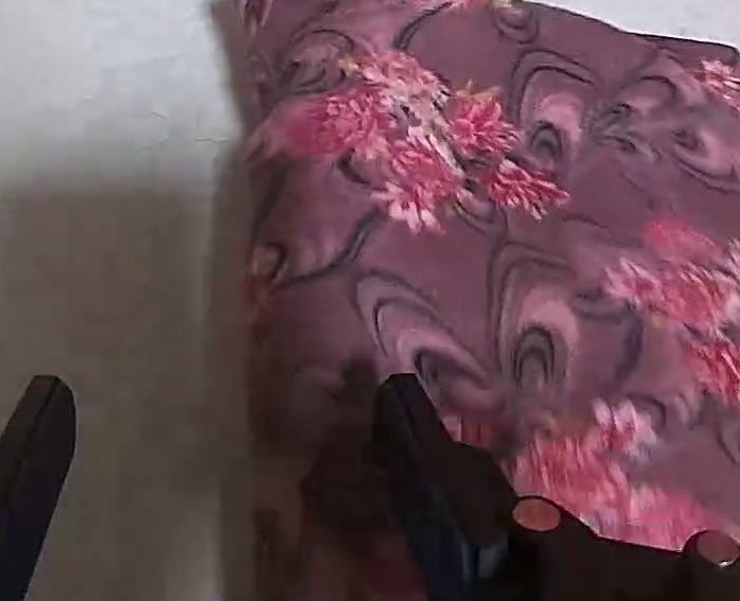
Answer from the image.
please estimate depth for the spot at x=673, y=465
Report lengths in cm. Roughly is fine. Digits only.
13
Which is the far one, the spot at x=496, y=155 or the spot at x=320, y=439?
spot at x=496, y=155
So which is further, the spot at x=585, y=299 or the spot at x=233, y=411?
spot at x=233, y=411
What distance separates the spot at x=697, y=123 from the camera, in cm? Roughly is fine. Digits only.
18
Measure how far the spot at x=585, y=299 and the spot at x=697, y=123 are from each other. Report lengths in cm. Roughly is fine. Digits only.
8
